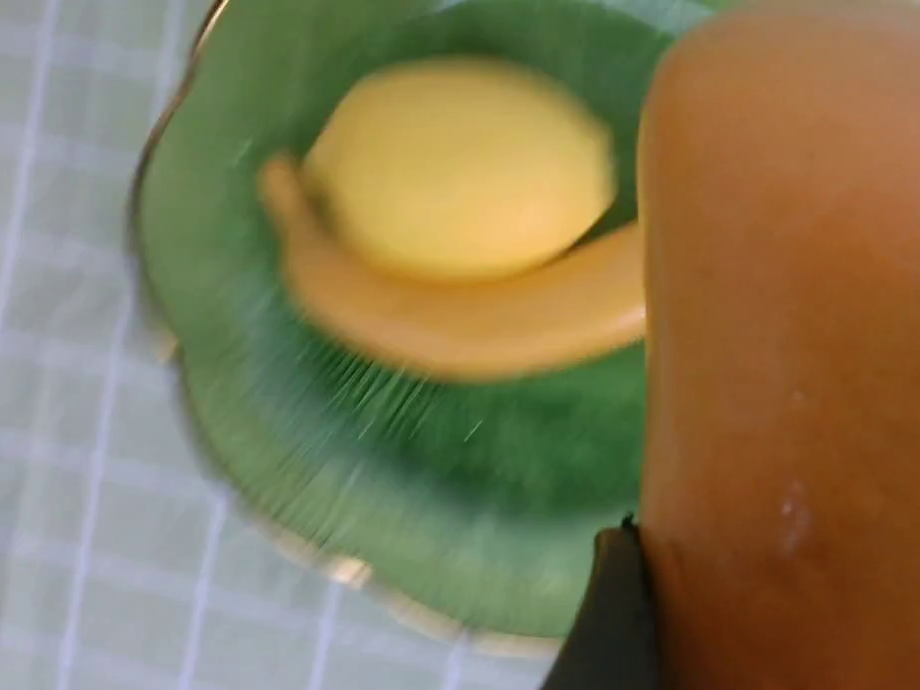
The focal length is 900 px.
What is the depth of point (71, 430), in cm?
34.8
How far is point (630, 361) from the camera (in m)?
0.311
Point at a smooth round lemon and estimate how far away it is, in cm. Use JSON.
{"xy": [461, 161], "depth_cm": 24.5}
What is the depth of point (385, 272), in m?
0.268
